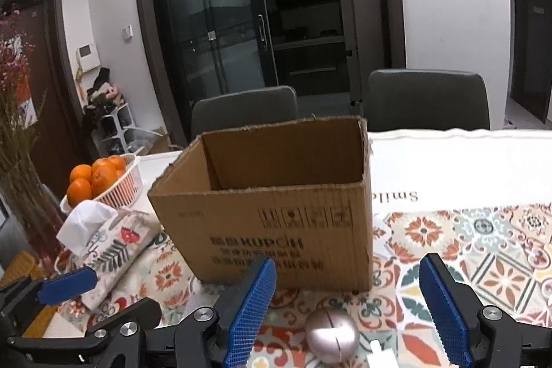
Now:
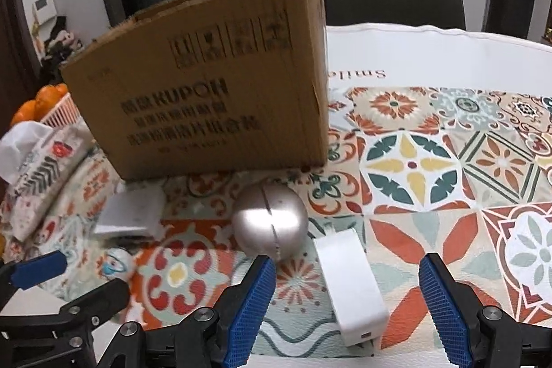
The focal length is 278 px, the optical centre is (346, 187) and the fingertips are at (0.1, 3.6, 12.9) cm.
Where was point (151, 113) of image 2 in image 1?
[237, 248]
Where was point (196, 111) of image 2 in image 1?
[276, 254]
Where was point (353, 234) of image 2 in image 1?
[390, 344]
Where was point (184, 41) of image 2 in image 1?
[270, 212]
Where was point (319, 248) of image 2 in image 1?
[367, 353]
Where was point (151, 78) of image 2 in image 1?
[240, 228]
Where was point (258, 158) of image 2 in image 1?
[319, 283]
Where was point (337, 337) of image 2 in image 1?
out of view
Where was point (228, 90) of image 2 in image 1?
[303, 246]
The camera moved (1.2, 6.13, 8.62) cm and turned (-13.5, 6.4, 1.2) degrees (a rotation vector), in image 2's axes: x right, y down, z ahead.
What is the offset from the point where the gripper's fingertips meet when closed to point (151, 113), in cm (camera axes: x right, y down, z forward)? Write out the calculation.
In image 1: (237, 248)
Lens distortion: too large to triangulate
Depth ≈ 17.2 cm
Right of the camera ≈ -15.3 cm
Down from the camera ≈ -5.8 cm
From the fingertips = (right, down, depth) - fingertips = (-15.3, -5.8, 17.2) - (0.1, 3.6, 12.9) = (-15.4, -9.4, 4.3) cm
Would the fingertips close on that exact spot? no
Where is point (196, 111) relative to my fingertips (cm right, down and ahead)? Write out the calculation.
In image 1: (276, 254)
Lens distortion: too large to triangulate
Depth ≈ 17.7 cm
Right of the camera ≈ -11.0 cm
Down from the camera ≈ -5.6 cm
From the fingertips = (right, down, depth) - fingertips = (-11.0, -5.6, 17.7) - (0.1, 3.6, 12.9) = (-11.1, -9.2, 4.8) cm
Would the fingertips close on that exact spot? no
